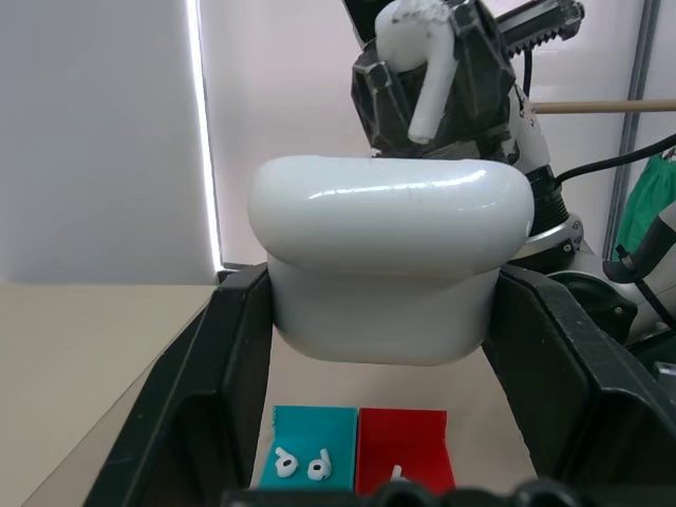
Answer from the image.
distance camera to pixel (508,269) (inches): 3.5
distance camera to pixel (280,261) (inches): 3.4
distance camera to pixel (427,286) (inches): 3.3
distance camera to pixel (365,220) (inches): 2.9
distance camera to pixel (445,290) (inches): 3.3
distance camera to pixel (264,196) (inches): 3.0
